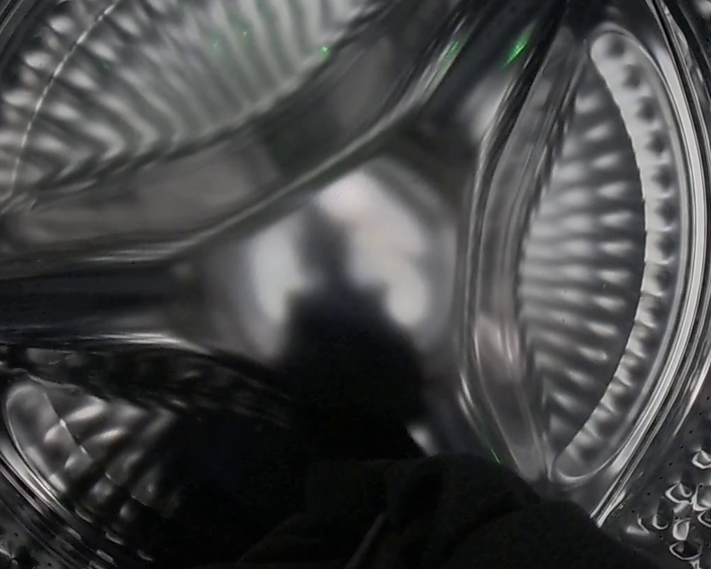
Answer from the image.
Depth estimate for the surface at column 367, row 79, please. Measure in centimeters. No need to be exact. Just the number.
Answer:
15
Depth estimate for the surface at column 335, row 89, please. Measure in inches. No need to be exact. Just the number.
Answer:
6
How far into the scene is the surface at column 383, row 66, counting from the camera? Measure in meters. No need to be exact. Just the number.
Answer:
0.15
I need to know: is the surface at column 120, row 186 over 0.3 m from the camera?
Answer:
no
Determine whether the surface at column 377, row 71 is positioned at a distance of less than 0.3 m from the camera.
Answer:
yes
